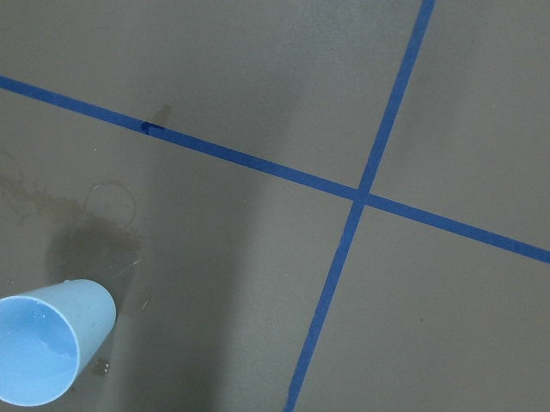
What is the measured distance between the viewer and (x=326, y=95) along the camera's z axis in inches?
12.77

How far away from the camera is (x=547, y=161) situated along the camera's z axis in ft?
1.06

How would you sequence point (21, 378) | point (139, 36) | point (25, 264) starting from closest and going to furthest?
point (21, 378) → point (139, 36) → point (25, 264)

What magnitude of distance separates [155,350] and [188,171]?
16.1cm

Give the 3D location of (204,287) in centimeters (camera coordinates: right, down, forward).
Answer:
(-6.1, 7.1, 34.2)

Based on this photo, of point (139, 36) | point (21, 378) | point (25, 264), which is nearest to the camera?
point (21, 378)

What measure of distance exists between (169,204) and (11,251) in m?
0.15

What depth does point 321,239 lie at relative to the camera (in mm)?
336

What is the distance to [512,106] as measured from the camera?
32.1cm

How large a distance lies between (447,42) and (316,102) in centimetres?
11.4

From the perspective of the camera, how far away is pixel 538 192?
0.33 meters

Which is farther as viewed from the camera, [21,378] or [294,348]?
[294,348]

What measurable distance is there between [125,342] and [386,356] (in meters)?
0.23

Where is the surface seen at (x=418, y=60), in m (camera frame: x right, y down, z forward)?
(0.116, -0.116, 0.320)

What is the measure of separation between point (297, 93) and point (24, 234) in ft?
0.87

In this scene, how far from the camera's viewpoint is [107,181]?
0.34 meters

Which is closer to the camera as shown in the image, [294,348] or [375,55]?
[375,55]

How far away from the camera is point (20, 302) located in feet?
0.97

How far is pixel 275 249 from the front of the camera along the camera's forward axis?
33.8cm

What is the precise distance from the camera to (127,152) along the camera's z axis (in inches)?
13.13

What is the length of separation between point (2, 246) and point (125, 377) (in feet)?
0.52

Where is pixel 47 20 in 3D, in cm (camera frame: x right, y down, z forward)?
(-18.8, -15.2, 32.6)
